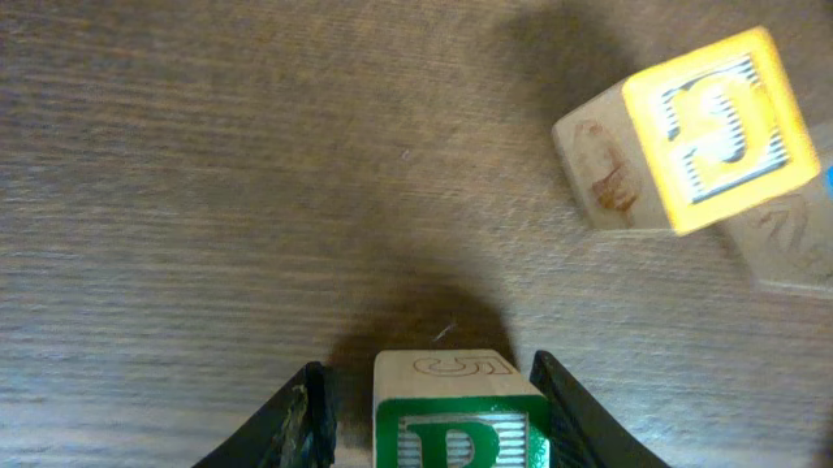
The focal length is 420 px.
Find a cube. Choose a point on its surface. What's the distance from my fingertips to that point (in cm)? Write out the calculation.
Where the fingertips would meet: pixel (412, 384), depth ≈ 9.5 cm
Cube: pixel (683, 144), depth ≈ 7.7 cm
Ahead = object depth - fingertip depth = 7.7 - 9.5 = -1.8 cm
Right of the fingertips ≈ 5.0 cm
Down from the fingertips ≈ -5.0 cm
Distance = √(ahead² + right² + down²) = √((-1.8)² + 5.0² + (-5.0)²) = 7.3 cm
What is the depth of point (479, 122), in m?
0.104
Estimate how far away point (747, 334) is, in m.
0.111
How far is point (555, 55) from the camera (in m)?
0.107
